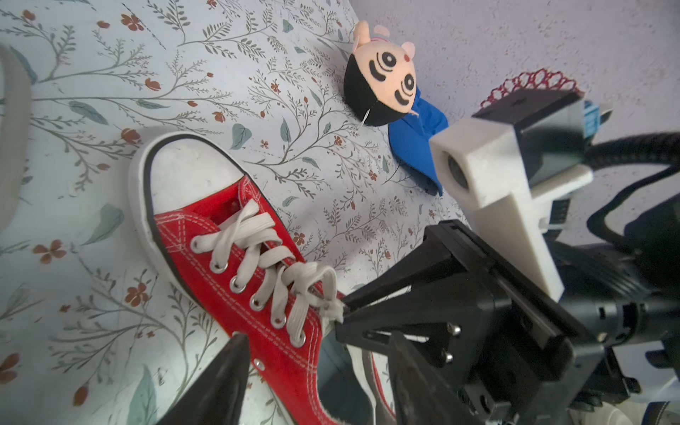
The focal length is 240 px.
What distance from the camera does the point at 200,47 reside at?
0.799 feet

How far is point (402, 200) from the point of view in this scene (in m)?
0.392

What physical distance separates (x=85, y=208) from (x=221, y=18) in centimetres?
24.6

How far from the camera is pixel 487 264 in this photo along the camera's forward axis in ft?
0.426

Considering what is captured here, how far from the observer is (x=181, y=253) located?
0.480ft

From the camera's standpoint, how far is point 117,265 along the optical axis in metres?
0.147

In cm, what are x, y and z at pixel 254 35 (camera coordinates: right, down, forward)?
(-8.7, -20.7, 30.1)

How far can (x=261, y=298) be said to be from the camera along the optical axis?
5.77 inches

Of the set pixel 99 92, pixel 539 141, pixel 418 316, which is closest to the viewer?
pixel 539 141

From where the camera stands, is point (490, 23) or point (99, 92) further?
point (490, 23)

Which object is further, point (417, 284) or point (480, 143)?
point (417, 284)

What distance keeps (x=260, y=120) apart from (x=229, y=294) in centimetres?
18.1

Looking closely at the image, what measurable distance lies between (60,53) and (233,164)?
0.136 metres

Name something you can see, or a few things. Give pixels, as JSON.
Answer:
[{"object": "grey-blue insole", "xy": [333, 372]}]

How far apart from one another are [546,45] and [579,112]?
531 mm

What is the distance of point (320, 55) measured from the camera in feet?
1.275

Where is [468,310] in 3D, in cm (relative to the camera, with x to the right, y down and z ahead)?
(7.0, 4.5, 11.4)

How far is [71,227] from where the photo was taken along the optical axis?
0.140 m
